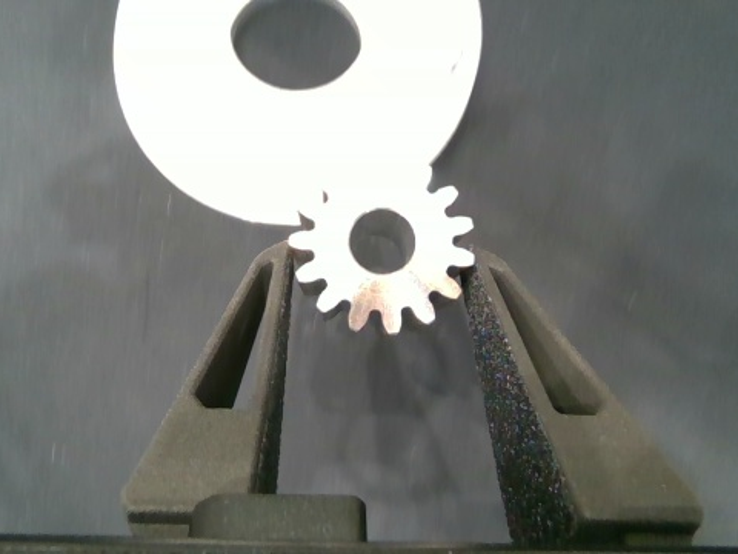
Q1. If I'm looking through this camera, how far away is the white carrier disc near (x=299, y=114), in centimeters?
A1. Approximately 18.1 cm.

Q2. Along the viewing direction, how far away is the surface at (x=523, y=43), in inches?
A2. Approximately 7.8 in.

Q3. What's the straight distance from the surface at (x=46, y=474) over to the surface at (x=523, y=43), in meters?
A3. Approximately 0.240 m.

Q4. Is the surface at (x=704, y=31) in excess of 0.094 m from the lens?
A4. Yes.

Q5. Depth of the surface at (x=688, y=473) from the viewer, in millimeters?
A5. Approximately 186 mm.

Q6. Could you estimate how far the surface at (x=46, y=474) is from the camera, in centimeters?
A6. Approximately 16.9 cm.

